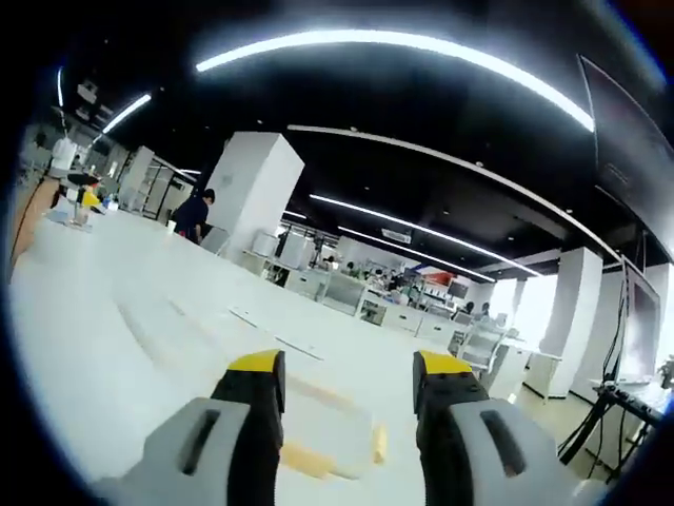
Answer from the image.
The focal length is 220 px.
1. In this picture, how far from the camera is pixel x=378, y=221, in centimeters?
477.1
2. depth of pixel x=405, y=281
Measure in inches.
178.7
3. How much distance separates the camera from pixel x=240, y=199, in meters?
2.850
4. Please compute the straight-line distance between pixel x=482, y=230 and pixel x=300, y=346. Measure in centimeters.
453.7
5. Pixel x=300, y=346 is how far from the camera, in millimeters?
470
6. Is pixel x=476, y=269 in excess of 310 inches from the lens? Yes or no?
No.
